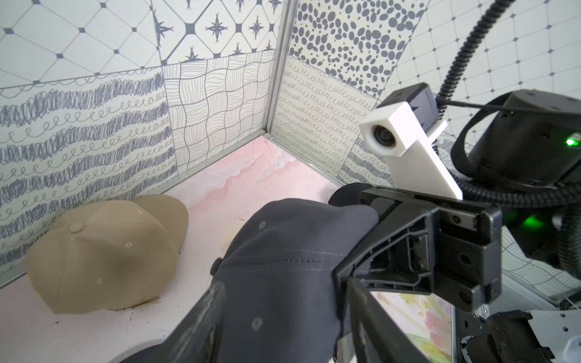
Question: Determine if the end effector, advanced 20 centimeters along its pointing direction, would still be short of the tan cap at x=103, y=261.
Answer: No.

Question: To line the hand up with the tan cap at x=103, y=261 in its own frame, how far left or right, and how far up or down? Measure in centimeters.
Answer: 26.5 centimeters to the left, then 14.9 centimeters down.

